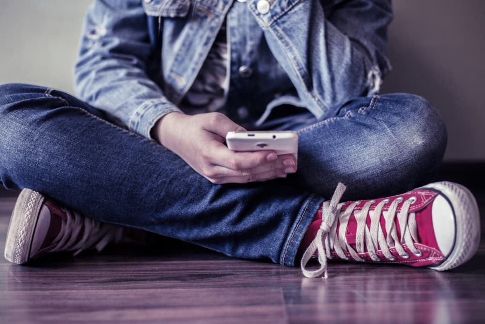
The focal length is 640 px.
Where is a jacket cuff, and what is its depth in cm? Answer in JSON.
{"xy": [149, 116], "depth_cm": 84.0}
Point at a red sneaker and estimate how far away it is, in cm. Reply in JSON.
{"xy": [398, 230], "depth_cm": 74.9}
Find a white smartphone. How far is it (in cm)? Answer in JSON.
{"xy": [263, 141], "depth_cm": 71.4}
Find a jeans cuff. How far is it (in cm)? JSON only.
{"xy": [299, 230], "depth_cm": 77.1}
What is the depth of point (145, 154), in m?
0.803
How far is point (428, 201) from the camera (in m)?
0.727
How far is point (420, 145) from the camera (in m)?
0.807
